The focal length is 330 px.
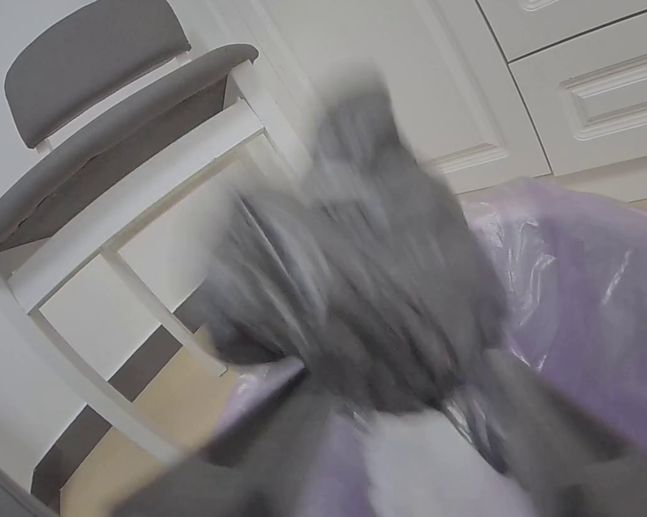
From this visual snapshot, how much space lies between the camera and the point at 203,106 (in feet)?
1.063

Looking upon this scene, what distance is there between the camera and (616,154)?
295 millimetres

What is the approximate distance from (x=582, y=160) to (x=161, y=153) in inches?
19.84

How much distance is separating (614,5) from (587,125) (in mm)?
156

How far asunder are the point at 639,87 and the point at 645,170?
12.6 cm

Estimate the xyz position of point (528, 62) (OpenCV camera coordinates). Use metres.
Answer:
(0.243, -0.235, 0.296)

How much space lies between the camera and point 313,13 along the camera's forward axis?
43.8 cm

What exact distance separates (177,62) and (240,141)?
456 millimetres

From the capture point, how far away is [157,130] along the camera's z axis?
11.66 inches

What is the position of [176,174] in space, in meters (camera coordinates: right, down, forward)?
(-0.144, -0.074, 0.306)

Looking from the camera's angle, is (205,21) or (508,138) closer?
(508,138)

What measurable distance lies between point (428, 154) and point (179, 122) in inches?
14.90

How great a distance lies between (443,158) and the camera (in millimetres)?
491

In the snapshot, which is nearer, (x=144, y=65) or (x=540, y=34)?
(x=540, y=34)

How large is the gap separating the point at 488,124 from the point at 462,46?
0.392ft

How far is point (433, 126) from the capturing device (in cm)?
45.6

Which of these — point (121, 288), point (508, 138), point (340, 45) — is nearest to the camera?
point (508, 138)

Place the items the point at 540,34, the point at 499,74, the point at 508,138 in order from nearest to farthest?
the point at 540,34
the point at 499,74
the point at 508,138

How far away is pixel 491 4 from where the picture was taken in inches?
10.75

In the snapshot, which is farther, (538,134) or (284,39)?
(284,39)

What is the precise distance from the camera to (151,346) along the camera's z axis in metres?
0.951

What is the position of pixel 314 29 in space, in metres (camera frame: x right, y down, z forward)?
(-0.031, -0.367, 0.458)

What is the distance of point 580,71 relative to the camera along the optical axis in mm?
261
